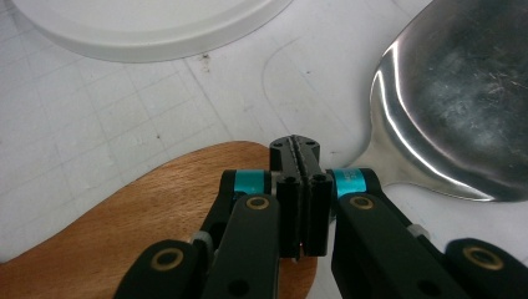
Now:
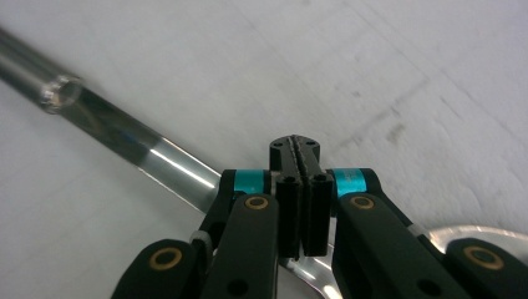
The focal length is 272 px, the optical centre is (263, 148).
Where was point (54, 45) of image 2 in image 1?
out of view
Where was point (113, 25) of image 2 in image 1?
out of view
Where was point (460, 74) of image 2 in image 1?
out of view
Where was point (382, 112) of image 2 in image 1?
out of view
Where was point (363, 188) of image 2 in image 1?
on the gripper
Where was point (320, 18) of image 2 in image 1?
out of view
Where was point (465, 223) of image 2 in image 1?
out of view
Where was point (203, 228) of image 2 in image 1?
on the gripper
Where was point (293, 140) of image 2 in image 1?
on the gripper
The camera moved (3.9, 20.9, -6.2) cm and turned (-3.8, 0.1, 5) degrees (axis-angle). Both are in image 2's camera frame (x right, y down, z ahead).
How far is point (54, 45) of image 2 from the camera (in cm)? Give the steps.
Same point in image 1: out of view, so can't triangulate
Depth by eye ≈ 14.8 cm
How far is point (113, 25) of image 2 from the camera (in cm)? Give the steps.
Same point in image 1: out of view, so can't triangulate
Depth by eye ≈ 14.9 cm
